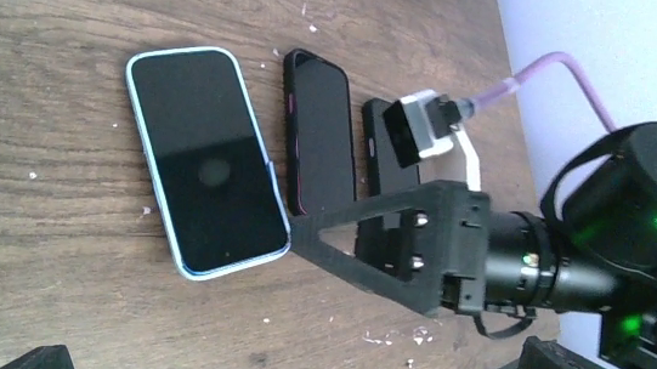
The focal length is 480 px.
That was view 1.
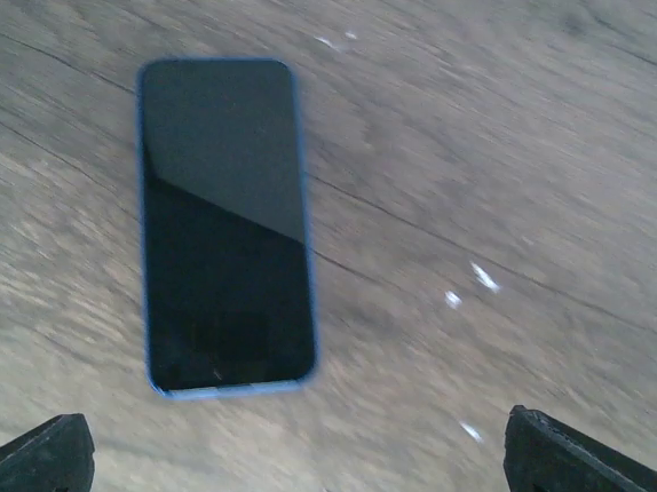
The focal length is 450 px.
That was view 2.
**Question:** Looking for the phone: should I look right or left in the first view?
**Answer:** left

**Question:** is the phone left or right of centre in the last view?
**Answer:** left

